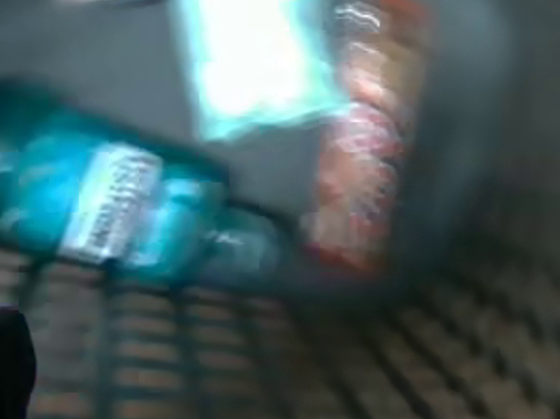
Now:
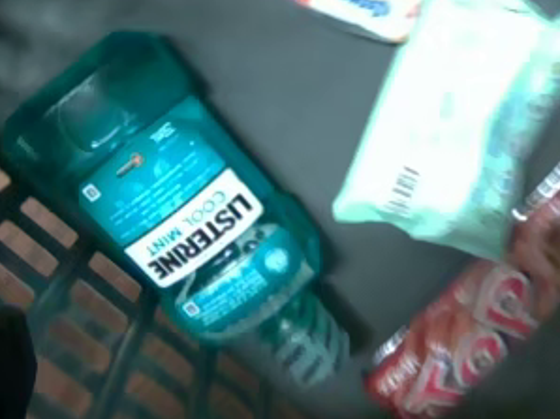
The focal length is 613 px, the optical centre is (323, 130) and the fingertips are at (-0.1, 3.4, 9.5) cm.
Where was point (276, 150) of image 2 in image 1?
[131, 115]
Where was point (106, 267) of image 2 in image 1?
[58, 270]
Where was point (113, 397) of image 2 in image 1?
[110, 360]
